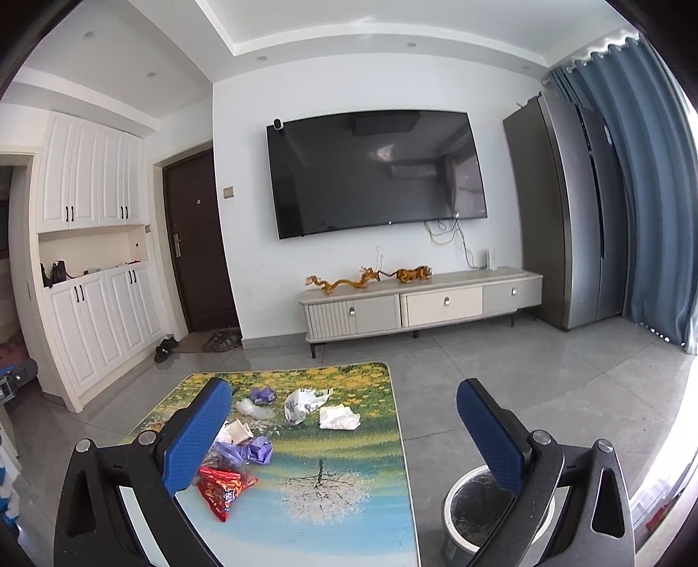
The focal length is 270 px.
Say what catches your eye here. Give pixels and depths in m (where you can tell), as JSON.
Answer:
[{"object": "wall-mounted TV", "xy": [375, 170], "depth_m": 1.727}, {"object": "low TV cabinet", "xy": [419, 301], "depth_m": 1.718}, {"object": "tissue", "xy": [338, 418], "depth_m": 0.465}, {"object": "red wrapper", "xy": [223, 484], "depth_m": 0.287}, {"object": "tall fridge", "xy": [567, 210]}, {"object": "white bag", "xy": [301, 404], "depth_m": 0.467}]

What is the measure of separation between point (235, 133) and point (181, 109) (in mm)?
1190

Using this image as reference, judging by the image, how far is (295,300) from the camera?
6.616 feet

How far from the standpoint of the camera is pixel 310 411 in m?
0.508

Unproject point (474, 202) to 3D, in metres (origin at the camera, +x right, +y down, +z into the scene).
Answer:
(0.993, -0.774, 1.775)

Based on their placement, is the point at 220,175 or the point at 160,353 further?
the point at 160,353

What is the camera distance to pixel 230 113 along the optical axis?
1.653 metres

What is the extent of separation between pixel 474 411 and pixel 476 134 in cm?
237.4

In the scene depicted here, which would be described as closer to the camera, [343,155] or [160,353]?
[343,155]

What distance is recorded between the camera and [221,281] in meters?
2.607

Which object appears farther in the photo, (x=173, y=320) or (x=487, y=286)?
(x=173, y=320)

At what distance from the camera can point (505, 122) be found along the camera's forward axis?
1.601 m

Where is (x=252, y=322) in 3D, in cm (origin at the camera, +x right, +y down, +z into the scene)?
(-74.1, 14.9, 208.4)

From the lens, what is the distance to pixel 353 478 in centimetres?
33.0

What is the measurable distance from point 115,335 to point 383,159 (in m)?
2.639

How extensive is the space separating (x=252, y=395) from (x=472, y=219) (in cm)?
199.1

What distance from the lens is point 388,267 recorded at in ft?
6.409

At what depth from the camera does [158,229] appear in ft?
7.622
